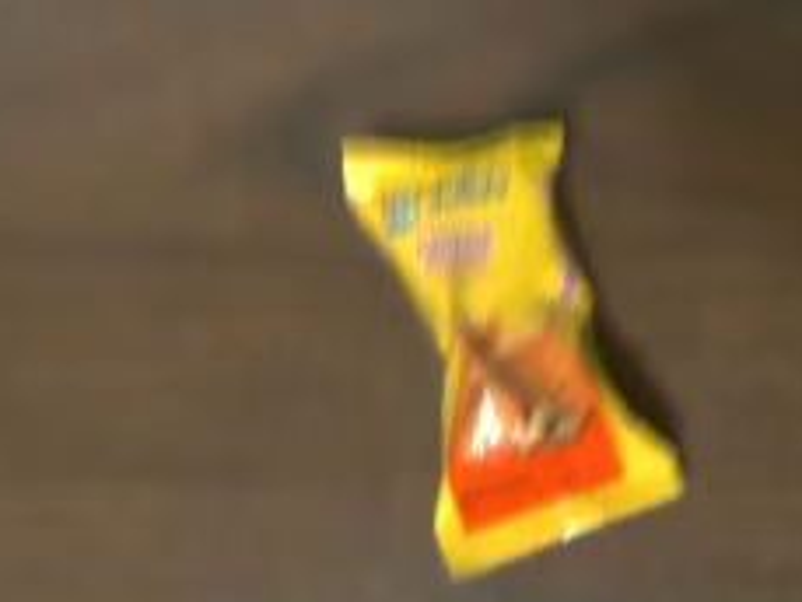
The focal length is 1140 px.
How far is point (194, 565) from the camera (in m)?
0.339
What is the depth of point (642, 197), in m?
0.339
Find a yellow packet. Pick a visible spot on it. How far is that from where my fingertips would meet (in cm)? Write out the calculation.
Where the fingertips would meet: pixel (373, 581), depth: about 9.5 cm
Yellow packet: pixel (558, 463), depth: about 29.6 cm
Forward = object depth - fingertip depth = 29.6 - 9.5 = 20.1 cm
Right of the fingertips: about 4.6 cm
Down from the fingertips: about 4.0 cm
Distance = sqrt(forward^2 + right^2 + down^2) = sqrt(20.1^2 + 4.6^2 + 4.0^2) = 21.0 cm
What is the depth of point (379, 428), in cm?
33.8
